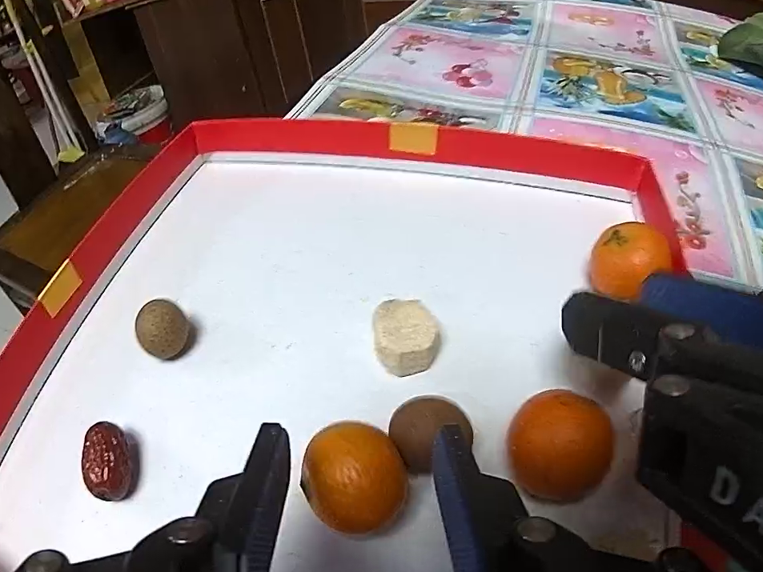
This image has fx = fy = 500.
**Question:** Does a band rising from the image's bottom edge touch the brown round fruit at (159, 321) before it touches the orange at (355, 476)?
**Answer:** no

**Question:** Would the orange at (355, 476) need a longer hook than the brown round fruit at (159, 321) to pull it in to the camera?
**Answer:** no

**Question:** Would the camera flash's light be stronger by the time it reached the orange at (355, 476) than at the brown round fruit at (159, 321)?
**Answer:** yes

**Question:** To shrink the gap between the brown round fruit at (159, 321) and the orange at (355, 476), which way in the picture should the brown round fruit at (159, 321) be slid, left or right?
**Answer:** right

